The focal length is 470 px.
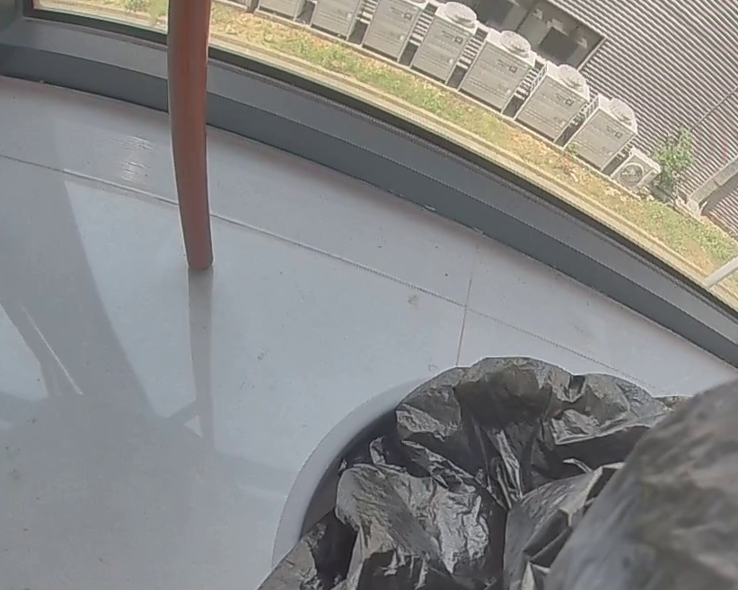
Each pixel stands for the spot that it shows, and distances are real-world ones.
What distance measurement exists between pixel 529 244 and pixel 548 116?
7.27 inches

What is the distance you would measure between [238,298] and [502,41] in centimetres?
43.3

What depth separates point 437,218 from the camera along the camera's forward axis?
0.682 metres

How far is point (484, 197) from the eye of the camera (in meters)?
0.660

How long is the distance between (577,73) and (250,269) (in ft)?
1.511

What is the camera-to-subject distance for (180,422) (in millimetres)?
446

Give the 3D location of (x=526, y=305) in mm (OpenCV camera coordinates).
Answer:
(217, 10, 640)

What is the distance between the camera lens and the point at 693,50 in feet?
1.568

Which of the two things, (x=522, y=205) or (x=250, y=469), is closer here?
(x=250, y=469)

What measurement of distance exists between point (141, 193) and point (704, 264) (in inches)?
33.33

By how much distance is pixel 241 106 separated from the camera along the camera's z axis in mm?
633

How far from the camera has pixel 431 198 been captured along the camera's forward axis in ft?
2.196

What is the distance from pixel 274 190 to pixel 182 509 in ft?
1.275

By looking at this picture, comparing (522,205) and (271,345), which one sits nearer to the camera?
(271,345)

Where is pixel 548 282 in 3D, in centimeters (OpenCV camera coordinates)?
(26.2, -2.7, 67.9)

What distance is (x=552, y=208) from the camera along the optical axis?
0.698 metres

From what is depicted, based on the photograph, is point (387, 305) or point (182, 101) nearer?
point (182, 101)

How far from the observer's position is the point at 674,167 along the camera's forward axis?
0.597 meters

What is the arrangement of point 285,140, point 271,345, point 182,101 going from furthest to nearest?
point 285,140 → point 271,345 → point 182,101

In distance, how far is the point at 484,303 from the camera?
0.621 meters

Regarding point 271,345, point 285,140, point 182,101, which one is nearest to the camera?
point 182,101

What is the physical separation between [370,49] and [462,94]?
13.4 cm

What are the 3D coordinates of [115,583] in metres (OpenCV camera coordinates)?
(-0.237, 0.222, 0.352)
